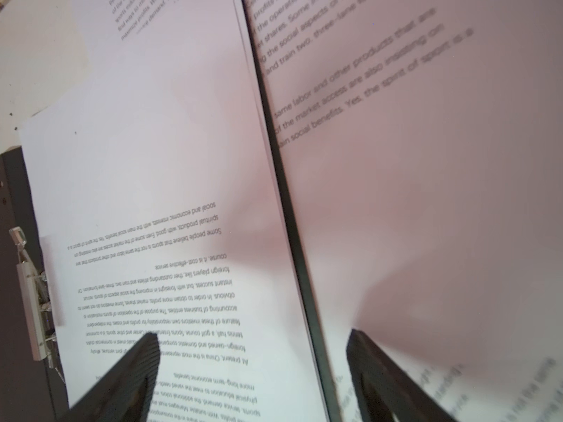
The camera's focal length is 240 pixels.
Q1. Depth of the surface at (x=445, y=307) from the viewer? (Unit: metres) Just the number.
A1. 0.099

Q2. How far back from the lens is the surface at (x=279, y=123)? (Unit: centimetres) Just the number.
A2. 11.3

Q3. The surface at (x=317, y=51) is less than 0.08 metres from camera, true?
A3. no

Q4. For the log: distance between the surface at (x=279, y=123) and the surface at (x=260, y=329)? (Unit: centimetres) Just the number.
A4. 9.8

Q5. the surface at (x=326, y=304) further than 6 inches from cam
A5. no

